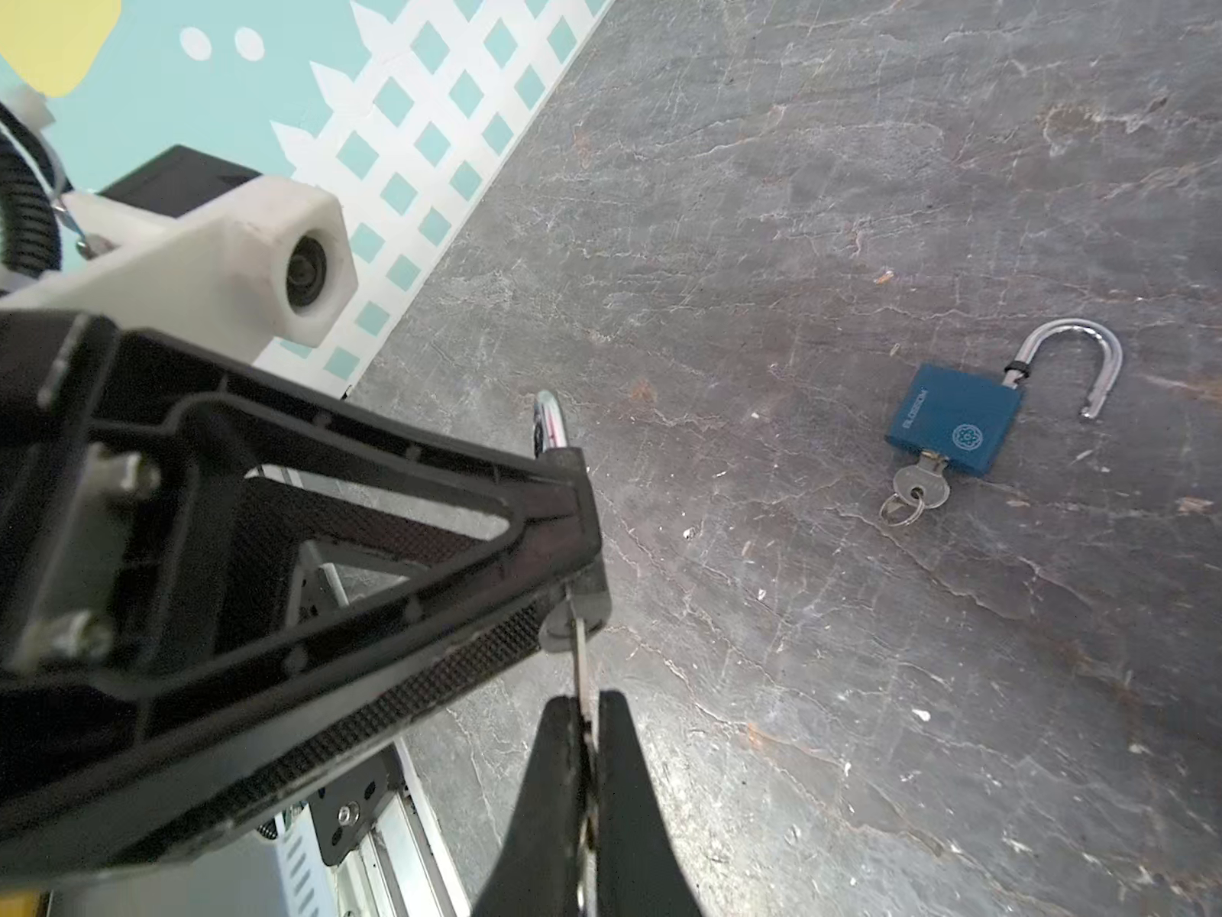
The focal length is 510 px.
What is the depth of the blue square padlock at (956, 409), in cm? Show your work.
Physical size ≈ 3.5 cm
Edge pixels: (939, 454), (971, 374)
Size in the image = √((971 − 939)² + (454 − 374)²) = 86 px
Depth = focal length × physical size ÷ size in the image = 510 × 3.5 ÷ 86 = 20.8 cm
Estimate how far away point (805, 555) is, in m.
0.237
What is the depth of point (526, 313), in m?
0.410
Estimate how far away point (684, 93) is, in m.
0.398
